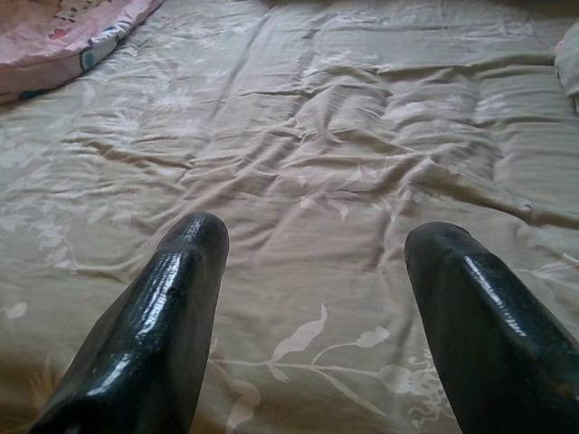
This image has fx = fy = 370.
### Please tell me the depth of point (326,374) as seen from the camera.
Maybe 313 mm.

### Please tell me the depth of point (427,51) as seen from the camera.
Maybe 697 mm.

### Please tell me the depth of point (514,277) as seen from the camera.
Maybe 70 mm.

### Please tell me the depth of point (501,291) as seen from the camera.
Maybe 65 mm.

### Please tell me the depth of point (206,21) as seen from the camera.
Maybe 938 mm.

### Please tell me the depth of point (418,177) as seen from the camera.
Maybe 452 mm.

